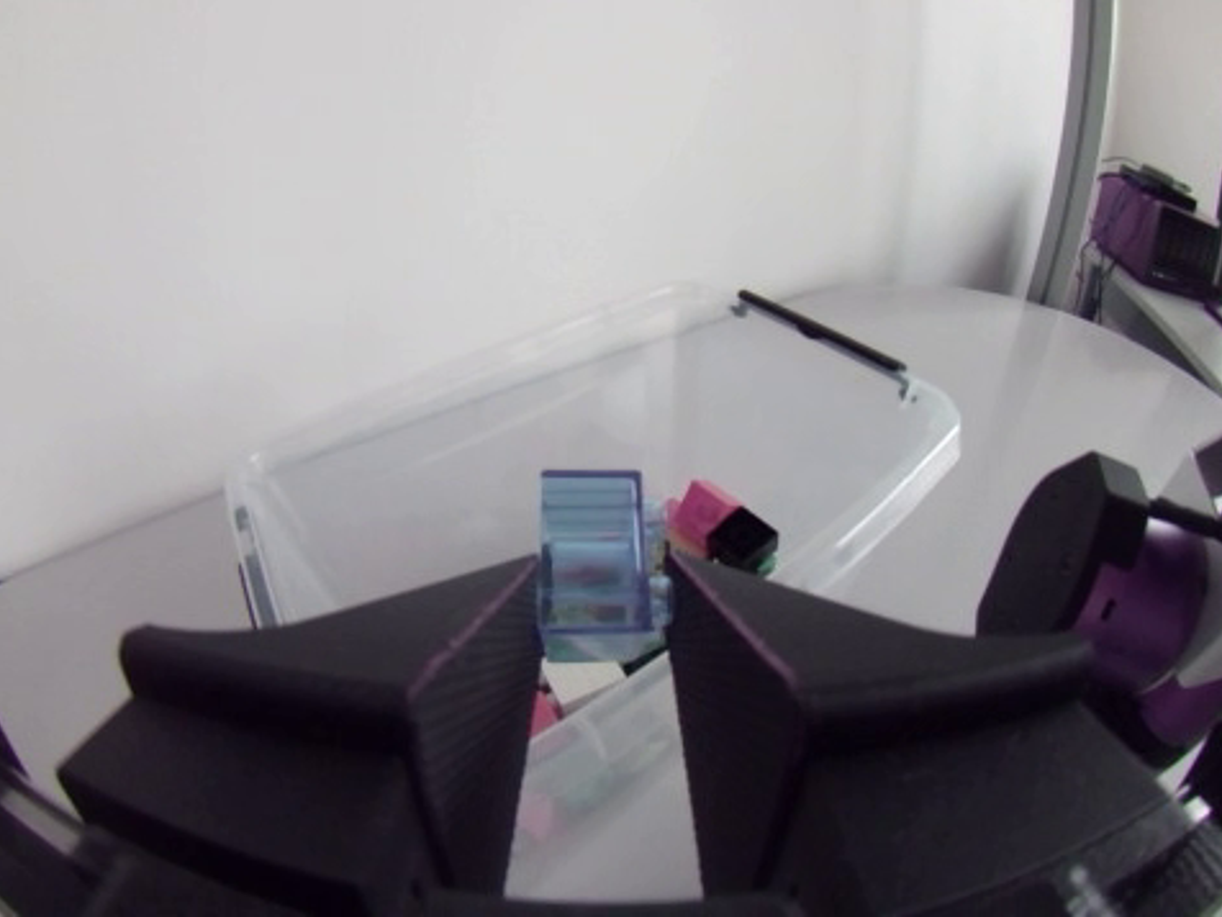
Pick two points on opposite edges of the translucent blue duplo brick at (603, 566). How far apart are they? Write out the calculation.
Real size ≈ 3.6 cm
Opposite edges: (603, 471), (603, 661)
Apparent size = 661 − 471 = 190 px
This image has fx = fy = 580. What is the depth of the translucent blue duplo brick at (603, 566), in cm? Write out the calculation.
Depth = focal length × real size ÷ apparent size = 580 × 3.6 ÷ 190 = 11.0 cm
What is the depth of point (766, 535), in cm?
33.0
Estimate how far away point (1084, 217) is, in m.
0.64
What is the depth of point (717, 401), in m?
0.36
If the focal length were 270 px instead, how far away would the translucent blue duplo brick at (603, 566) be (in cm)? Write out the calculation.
Depth = focal length × real size ÷ apparent size = 270 × 3.6 ÷ 190 = 5.1 cm
